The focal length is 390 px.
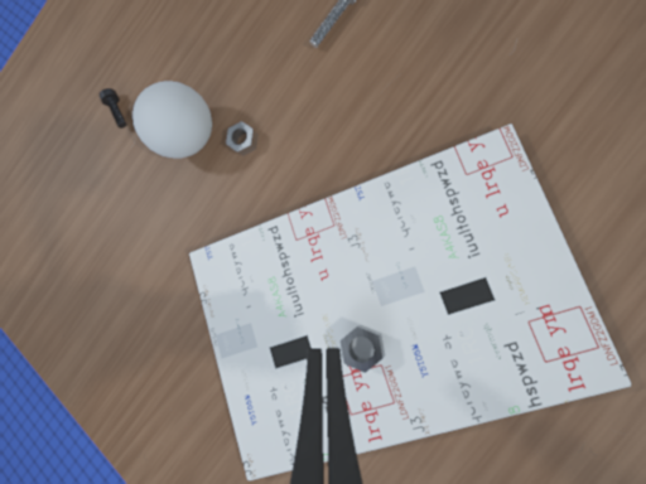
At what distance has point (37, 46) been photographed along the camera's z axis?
29.6cm

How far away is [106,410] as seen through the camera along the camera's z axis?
0.799 ft

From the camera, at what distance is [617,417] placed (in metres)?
0.17

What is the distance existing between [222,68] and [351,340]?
187 mm

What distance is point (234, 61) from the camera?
248 mm

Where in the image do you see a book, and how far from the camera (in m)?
(418, 281), 0.194 m

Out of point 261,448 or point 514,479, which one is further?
point 261,448

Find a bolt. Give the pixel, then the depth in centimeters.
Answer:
(329, 22), 22.6 centimeters

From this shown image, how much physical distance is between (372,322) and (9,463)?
171.0cm

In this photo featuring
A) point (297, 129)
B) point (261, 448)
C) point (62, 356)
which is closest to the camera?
point (261, 448)

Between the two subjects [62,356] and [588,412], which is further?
[62,356]

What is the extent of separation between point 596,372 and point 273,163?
0.628 ft

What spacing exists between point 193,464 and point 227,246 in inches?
4.98

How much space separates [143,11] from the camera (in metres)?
0.27

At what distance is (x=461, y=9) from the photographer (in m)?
0.21

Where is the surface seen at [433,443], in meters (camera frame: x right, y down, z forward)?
(0.054, 0.099, 0.192)

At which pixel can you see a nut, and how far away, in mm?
(356, 359), 190 mm

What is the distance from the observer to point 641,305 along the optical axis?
17.6 centimetres

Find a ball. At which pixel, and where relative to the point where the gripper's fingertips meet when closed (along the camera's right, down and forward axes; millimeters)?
[172,119], offset (-81, -109, 61)

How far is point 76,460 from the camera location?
1249 mm

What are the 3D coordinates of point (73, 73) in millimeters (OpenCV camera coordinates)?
(-180, -122, 283)
